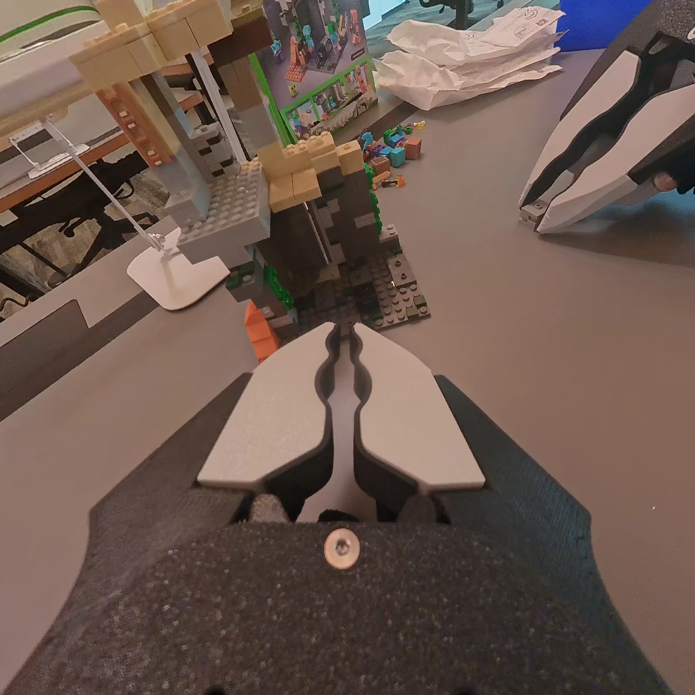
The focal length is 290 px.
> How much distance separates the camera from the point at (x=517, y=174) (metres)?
About 0.275 meters.
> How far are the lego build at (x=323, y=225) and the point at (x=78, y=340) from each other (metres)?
Straight line: 0.285 meters.
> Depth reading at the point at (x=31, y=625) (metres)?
Roughly 0.155 meters.
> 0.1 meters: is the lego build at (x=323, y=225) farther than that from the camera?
Yes.
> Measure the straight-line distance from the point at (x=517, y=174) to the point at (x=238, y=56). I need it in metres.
0.251 meters
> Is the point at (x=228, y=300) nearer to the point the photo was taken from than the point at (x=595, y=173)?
No.
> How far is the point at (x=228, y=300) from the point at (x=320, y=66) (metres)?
Around 0.371 meters, point to point.
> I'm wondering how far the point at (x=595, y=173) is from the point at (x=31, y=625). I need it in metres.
I get 0.413 meters.
